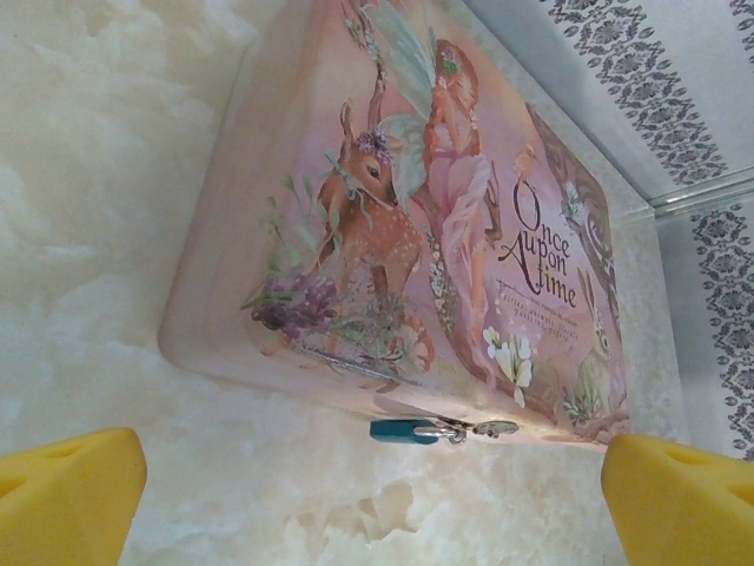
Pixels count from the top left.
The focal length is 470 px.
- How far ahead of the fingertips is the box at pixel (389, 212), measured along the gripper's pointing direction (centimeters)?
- Approx. 8.5 cm.
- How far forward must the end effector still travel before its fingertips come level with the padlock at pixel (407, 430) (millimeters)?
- Approx. 95 mm.
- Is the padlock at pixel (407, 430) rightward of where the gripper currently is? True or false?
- true
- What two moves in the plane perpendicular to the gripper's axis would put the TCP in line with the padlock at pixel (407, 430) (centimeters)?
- Right: 1.6 cm, down: 8.2 cm.
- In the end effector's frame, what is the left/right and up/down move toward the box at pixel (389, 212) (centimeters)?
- Right: 0.5 cm, up: 2.5 cm.
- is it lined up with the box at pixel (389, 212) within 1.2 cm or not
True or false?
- false
